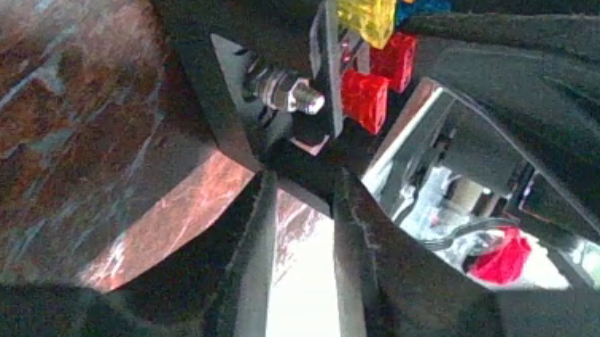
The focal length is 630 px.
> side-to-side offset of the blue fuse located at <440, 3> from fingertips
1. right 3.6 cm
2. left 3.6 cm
1.
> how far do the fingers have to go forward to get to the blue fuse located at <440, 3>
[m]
0.024 m
